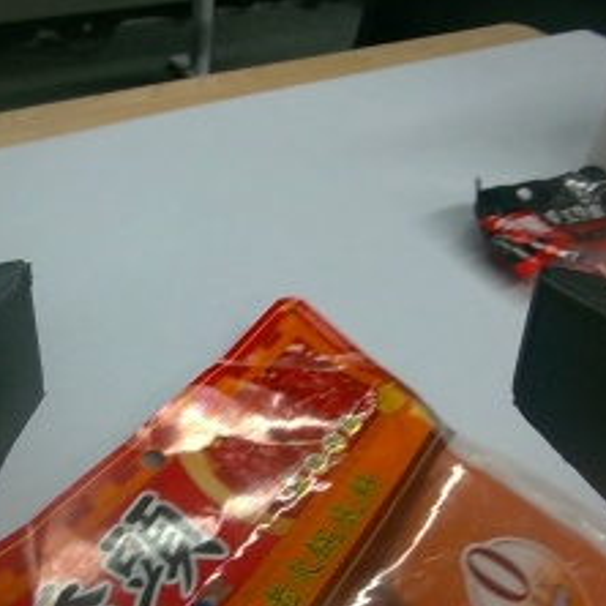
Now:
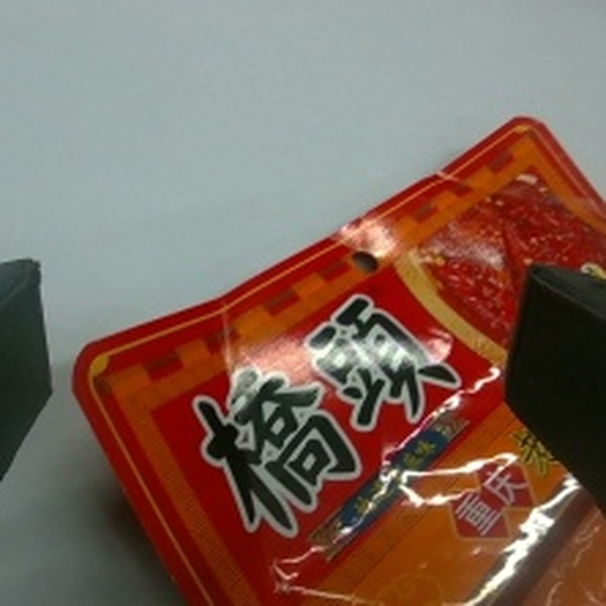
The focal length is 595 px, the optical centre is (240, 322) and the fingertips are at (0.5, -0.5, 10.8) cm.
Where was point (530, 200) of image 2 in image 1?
[299, 366]
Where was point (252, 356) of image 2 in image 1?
[53, 570]
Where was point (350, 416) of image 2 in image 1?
[133, 605]
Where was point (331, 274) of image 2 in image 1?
[124, 478]
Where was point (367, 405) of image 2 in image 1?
[147, 591]
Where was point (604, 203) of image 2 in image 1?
[362, 353]
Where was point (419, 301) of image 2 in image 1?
[197, 485]
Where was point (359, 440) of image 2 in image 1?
out of view
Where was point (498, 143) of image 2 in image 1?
[267, 323]
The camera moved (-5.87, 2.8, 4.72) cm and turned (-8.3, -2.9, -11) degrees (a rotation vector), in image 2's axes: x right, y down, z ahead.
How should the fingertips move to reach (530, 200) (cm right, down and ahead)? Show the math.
In image 1: (299, 366)
Lens distortion: small
With the camera's turn undone = (299, 366) rotated by (8.3, 2.9, 11) degrees = (328, 294)
Parallax in x = 328 - 530 = -202 px
Pixels from centre = 328 - 240 = 88 px
Depth = (focal length · move right - pixels from centre · move ahead) / parallax = (595 · (-5.87) - 88 · 4.72) / (-202) = (-3492.65 - 415.36) / (-202) = -3908.01 / (-202) = 19.3 cm
Right of the camera = (x - centre x) · depth / focal length = (530 - 240) · 19.3 / 595 = 9.4 cm
Down from the camera = (y - centre y) · depth / focal length = (200 - 322) · 19.3 / 595 = -4.0 cm
From the fingertips = (right, down, depth) - fingertips = (9.4, -4.0, 19.3) - (0.5, -0.5, 10.8) = (8.9, -3.5, 8.5) cm
Would closing now pinch that exact spot? no
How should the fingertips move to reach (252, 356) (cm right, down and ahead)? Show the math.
In image 1: (53, 570)
Lens distortion: small
With the camera's turn undone = (53, 570) rotated by (8.3, 2.9, 11) degrees = (60, 437)
Parallax in x = 60 - 252 = -192 px
Pixels from centre = 60 - 240 = -180 px
Depth = (focal length · move right - pixels from centre · move ahead) / parallax = (595 · (-5.87) - (-180) · 4.72) / (-192) = (-3492.65 - (-849.6)) / (-192) = -2643.05 / (-192) = 13.8 cm
Right of the camera = (x - centre x) · depth / focal length = (252 - 240) · 13.8 / 595 = 0.3 cm
Down from the camera = (y - centre y) · depth / focal length = (356 - 322) · 13.8 / 595 = 0.8 cm
From the fingertips = (right, down, depth) - fingertips = (0.3, 0.8, 13.8) - (0.5, -0.5, 10.8) = (-0.2, 1.3, 3.0) cm
Would closing now pinch that exact spot? no
